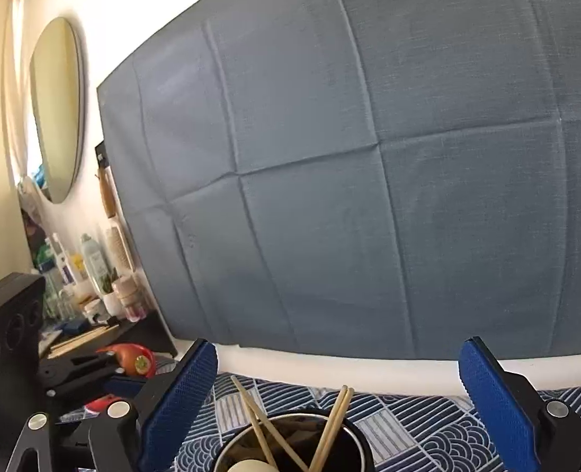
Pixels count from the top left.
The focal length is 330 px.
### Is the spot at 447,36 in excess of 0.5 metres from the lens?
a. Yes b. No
b

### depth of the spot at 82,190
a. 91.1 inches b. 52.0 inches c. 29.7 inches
c

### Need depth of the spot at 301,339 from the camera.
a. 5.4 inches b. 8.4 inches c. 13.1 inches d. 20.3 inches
d

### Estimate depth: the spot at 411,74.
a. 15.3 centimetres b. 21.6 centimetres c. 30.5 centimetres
c

